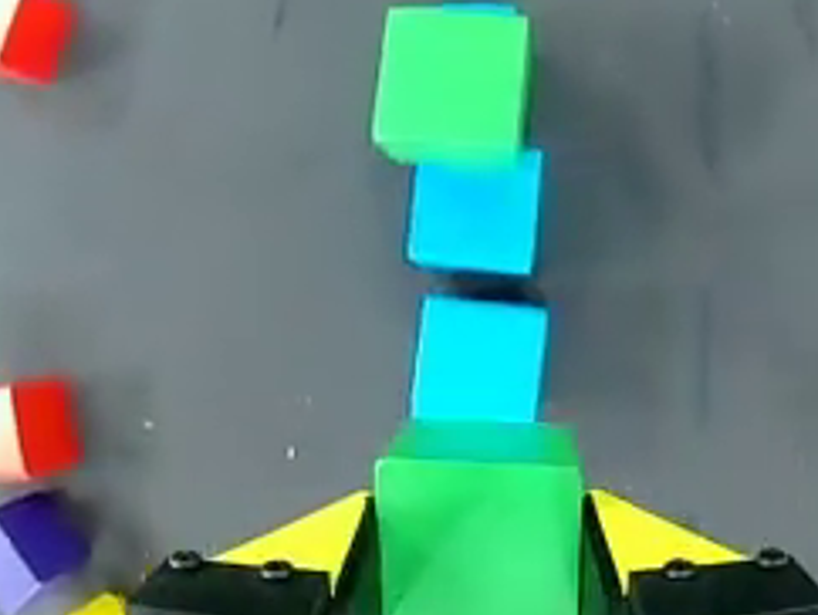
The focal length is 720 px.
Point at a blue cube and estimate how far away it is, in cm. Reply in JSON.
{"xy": [478, 349], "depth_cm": 16.8}
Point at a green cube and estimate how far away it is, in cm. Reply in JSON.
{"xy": [451, 106], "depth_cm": 14.3}
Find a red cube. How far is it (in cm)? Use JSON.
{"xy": [15, 427], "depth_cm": 17.5}
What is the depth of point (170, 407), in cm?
20.3
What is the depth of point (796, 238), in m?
0.19
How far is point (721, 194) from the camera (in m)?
0.20
